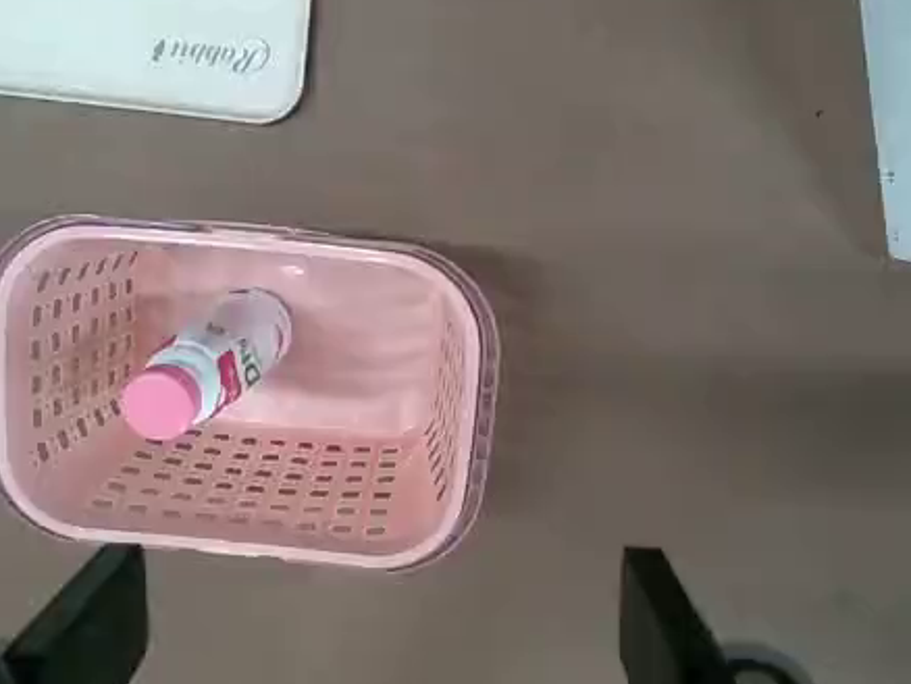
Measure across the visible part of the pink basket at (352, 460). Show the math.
Physical size ≈ 20.0 cm
Edge pixels: (219, 551), (250, 226)
Size in the image = sqrt((250 - 219)^2 + (551 - 226)^2) = 326 px
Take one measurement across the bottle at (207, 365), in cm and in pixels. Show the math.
Physical size ≈ 5.2 cm
Edge pixels: (179, 333), (236, 399)
Size in the image = sqrt((236 - 179)^2 + (399 - 333)^2) = 87 px
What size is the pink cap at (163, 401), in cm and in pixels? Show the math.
Physical size ≈ 4.2 cm
Edge pixels: (135, 430), (191, 374)
Size in the image = sqrt((191 - 135)^2 + (430 - 374)^2) = 79 px
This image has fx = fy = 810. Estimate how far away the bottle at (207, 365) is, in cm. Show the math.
Distance from the camera = focal length * physical size / size in the image = 810 * 5.2 / 87 = 48.4 cm
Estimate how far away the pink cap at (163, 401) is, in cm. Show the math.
Distance from the camera = focal length * physical size / size in the image = 810 * 4.2 / 79 = 43.1 cm
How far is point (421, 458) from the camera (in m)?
0.59
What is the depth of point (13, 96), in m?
0.61
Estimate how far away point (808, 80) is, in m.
0.60
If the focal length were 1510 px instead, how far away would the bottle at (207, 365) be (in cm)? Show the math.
Distance from the camera = focal length * physical size / size in the image = 1510 * 5.2 / 87 = 90.3 cm
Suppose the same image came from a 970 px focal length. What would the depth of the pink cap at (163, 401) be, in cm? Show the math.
Distance from the camera = focal length * physical size / size in the image = 970 * 4.2 / 79 = 51.6 cm
